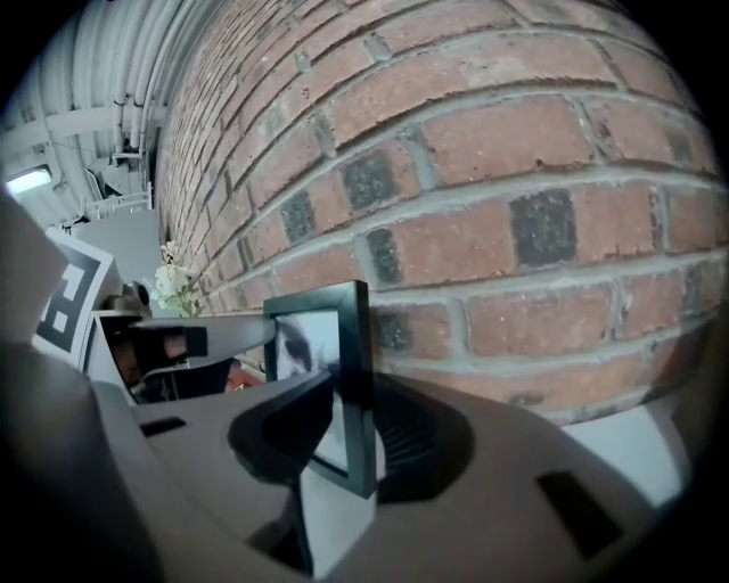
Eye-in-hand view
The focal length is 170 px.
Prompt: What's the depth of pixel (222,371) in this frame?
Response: 120 mm

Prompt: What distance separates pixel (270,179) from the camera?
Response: 151 mm

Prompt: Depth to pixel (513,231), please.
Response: 75 mm

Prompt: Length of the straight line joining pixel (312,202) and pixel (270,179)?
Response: 69 mm

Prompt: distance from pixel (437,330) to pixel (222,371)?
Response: 180 mm

